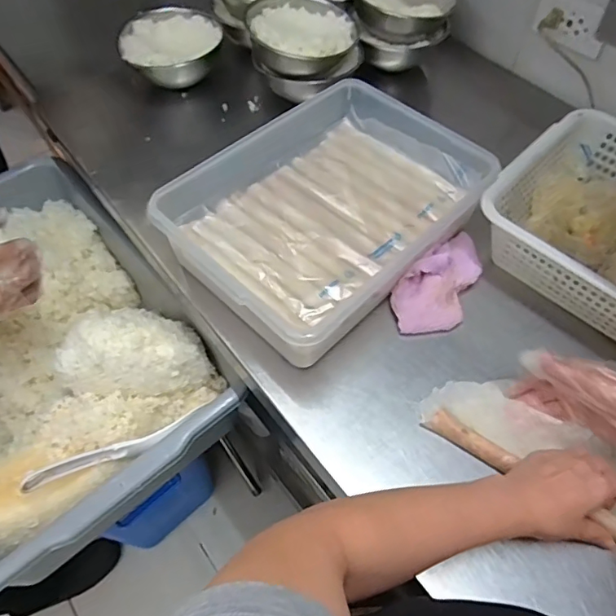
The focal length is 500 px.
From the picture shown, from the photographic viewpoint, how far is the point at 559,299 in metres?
0.606

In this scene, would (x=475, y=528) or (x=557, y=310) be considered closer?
(x=475, y=528)

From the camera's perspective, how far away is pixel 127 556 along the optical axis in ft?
3.983

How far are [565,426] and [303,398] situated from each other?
27.1 centimetres

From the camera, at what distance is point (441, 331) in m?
0.592

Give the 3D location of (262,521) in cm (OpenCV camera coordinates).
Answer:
(-11.3, 53.2, 125.8)

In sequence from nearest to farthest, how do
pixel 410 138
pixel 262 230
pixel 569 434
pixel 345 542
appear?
1. pixel 345 542
2. pixel 569 434
3. pixel 262 230
4. pixel 410 138

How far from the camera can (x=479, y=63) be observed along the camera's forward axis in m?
0.898

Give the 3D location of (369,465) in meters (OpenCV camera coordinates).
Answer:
(0.063, 0.161, 0.516)

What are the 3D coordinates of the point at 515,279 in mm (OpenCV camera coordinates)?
(264, -36, 640)

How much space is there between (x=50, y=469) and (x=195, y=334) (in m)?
0.240

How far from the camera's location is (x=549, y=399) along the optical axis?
52.5cm

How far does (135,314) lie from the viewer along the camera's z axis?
667mm

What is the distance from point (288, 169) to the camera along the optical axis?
26.67 inches

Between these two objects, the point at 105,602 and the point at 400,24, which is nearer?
the point at 400,24

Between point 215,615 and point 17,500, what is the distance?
0.498 m

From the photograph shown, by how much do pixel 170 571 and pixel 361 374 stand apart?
3.036ft

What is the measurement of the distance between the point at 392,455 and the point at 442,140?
0.399 meters

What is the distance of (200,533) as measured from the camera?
4.069 feet

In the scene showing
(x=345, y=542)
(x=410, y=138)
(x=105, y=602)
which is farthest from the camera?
(x=105, y=602)

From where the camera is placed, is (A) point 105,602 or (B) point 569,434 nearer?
(B) point 569,434

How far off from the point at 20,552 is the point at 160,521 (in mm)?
611

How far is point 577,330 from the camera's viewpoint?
0.618 m
